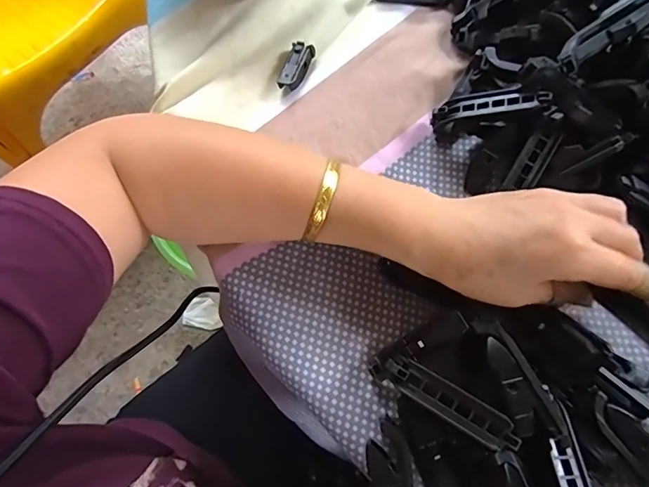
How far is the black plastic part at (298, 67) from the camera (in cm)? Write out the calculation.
Edges: (309, 44), (288, 93)
Real size ≈ 4.1 cm
Size in the image = sqrt((309 - 288)^2 + (93 - 44)^2) = 53 px
Focal length ≈ 450 px
Depth = focal length * real size / size in the image = 450 * 4.1 / 53 = 34.8 cm
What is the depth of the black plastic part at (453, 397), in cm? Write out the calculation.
Edges: (385, 362), (519, 446)
Real size ≈ 8.5 cm
Size in the image = sqrt((519 - 385)^2 + (446 - 362)^2) = 158 px
Depth = focal length * real size / size in the image = 450 * 8.5 / 158 = 24.2 cm
